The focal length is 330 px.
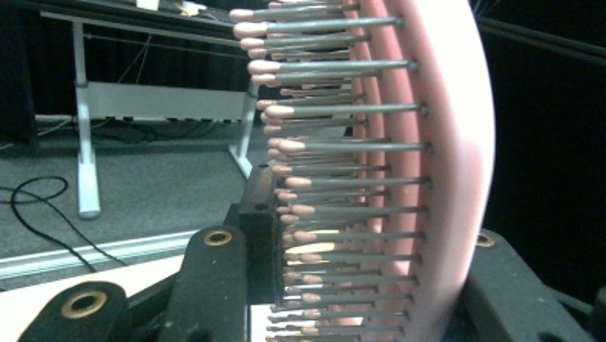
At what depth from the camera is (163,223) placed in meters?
1.327

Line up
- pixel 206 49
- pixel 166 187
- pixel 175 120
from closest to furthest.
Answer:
1. pixel 166 187
2. pixel 206 49
3. pixel 175 120

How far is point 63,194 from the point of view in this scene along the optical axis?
131.0 centimetres

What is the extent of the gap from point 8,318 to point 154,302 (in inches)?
14.72

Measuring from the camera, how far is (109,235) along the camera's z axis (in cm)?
120.1

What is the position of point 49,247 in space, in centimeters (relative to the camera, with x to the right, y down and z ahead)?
(-84.5, 25.6, 108.6)

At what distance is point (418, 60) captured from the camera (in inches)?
2.14

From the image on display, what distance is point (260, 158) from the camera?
1.959 m

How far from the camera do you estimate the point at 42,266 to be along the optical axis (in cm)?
102.4

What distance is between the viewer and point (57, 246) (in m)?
1.098

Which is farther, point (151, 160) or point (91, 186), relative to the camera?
point (151, 160)

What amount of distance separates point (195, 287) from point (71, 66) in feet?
5.894

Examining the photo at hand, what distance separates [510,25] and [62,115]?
74.68 inches

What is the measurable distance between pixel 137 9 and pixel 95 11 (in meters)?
0.096

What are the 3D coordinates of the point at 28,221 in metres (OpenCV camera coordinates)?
(-0.971, 0.179, 1.151)

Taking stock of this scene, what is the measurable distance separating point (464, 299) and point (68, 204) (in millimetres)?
1529

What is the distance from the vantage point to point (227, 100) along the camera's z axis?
1.675m

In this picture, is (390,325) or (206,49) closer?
(390,325)

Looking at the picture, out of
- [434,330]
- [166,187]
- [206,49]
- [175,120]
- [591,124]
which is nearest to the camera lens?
[434,330]

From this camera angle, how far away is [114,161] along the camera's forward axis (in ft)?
5.152

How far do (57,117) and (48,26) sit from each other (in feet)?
1.460

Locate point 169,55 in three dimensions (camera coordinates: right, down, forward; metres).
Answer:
(-0.639, -0.551, 1.588)

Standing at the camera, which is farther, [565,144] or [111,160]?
[111,160]
